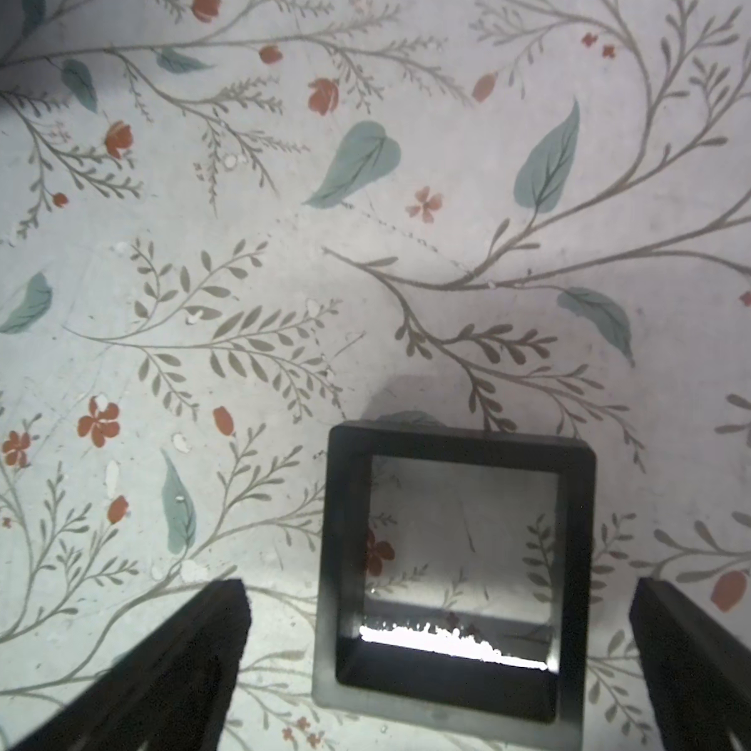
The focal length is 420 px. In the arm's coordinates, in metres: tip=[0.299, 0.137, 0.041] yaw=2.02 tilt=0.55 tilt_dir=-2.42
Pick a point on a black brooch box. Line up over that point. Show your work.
Black brooch box: pixel (456, 571)
Going straight down, the gripper lands at: (459, 552)
Gap right in the image ≈ -0.001 m
Gap up in the image ≈ -0.005 m
Image right, in the arm's axes = (cos(yaw), sin(yaw)) = (cos(2.02), sin(2.02)) = (-0.434, 0.901)
Image up, in the arm's axes = (-sin(yaw), cos(yaw)) = (-0.901, -0.434)
Move = gap right × image right + gap up × image up = -0.001 × (-0.434, 0.901) + (-0.005) × (-0.901, -0.434) = (0.005, 0.001) m
Target = tip + move = (0.299, 0.137) + (0.005, 0.001) = (0.304, 0.138) m
Distance to move = √(0.005² + 0.001²) = 0.005 m
Already lined up (within 0.02 m)? 0.005 < 0.02, so yes
